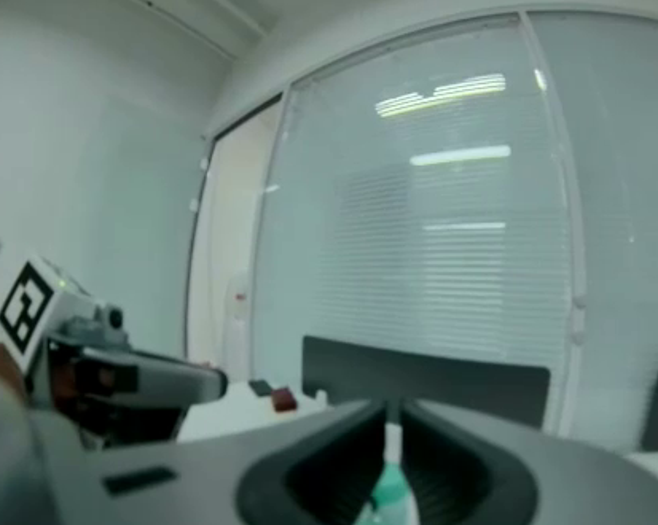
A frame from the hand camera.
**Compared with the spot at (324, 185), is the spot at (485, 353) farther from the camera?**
no

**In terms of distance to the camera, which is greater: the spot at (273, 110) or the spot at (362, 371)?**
the spot at (273, 110)

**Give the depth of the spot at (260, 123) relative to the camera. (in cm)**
241.2 centimeters

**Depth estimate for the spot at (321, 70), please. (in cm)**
122.7 centimeters

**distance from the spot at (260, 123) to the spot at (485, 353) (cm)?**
279.6 centimeters

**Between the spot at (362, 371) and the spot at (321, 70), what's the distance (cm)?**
154.9 centimeters

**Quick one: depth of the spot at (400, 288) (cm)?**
70.8 centimeters

